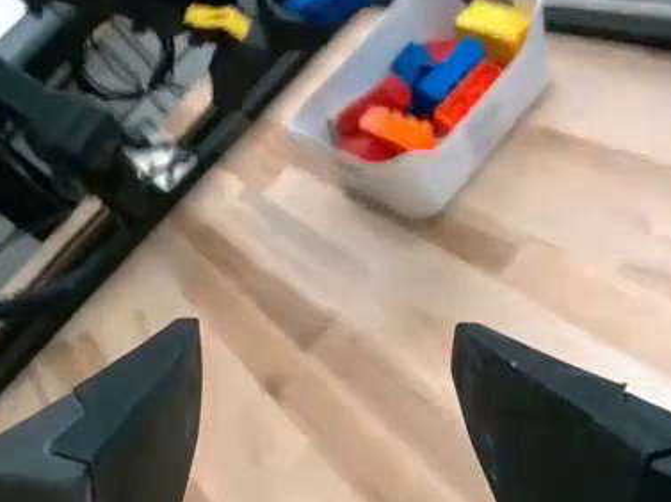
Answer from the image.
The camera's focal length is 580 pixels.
EE-frame vertical error the blue block at (435, 88):
1.2 cm up.
sideways move to the blue block at (435, 88):
11.5 cm to the right.
axial distance tip to the blue block at (435, 88):
38.7 cm.
